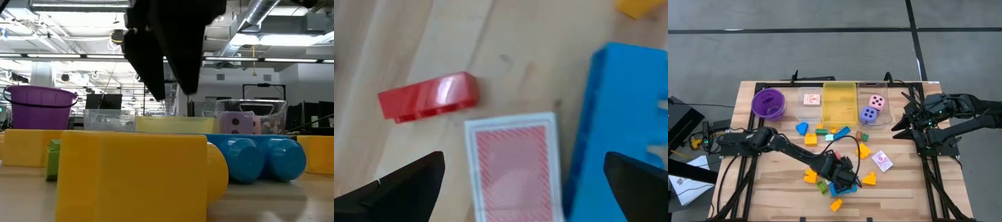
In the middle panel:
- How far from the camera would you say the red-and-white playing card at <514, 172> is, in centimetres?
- Around 16.7 centimetres.
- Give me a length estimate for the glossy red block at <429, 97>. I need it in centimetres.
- That's around 7.0 centimetres.
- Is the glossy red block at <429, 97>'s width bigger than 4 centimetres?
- No.
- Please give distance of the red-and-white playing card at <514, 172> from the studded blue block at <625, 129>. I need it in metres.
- About 0.083 metres, straight-line.
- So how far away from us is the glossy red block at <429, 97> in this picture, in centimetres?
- Depth: 15.2 centimetres.
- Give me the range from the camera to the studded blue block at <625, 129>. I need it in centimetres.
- Close to 14.6 centimetres.
